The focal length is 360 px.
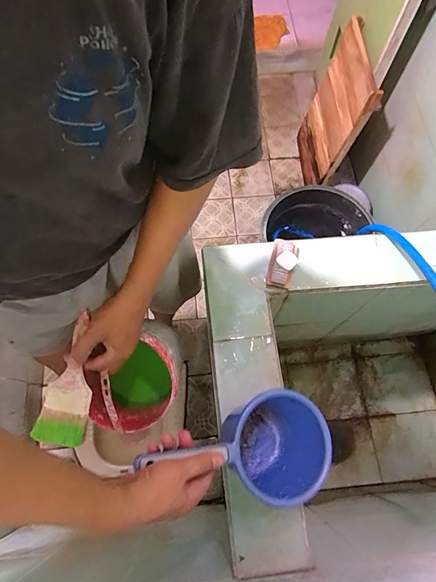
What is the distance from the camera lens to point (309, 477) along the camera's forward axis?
0.53m

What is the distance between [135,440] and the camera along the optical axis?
1.33 meters

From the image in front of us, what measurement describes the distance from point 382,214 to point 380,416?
835mm

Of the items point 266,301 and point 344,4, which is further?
point 344,4

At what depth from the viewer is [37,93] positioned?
21.0cm

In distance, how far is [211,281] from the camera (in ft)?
2.43

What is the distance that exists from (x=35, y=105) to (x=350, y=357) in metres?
1.34

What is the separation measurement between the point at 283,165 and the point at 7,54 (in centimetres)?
178.7

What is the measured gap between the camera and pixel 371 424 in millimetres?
1267

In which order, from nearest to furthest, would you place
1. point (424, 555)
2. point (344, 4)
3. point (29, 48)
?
point (29, 48) → point (424, 555) → point (344, 4)

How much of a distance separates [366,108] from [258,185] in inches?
24.65

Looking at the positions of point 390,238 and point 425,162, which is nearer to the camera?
point 390,238

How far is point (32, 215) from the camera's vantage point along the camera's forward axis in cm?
31.1

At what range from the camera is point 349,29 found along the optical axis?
1386 millimetres

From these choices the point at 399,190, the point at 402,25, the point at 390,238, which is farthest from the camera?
the point at 399,190

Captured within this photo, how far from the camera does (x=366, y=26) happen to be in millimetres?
1370

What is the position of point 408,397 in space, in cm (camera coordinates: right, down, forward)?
(67.9, 38.0, 129.5)

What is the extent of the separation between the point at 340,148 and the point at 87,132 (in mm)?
1401

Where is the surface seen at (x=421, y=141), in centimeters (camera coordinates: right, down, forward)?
(72.8, -53.5, 129.7)

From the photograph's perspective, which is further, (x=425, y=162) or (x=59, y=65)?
(x=425, y=162)

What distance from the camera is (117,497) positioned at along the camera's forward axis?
352 millimetres

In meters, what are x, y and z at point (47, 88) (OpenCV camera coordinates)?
(-0.099, -0.117, 0.211)

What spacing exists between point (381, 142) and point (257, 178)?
56.5 cm
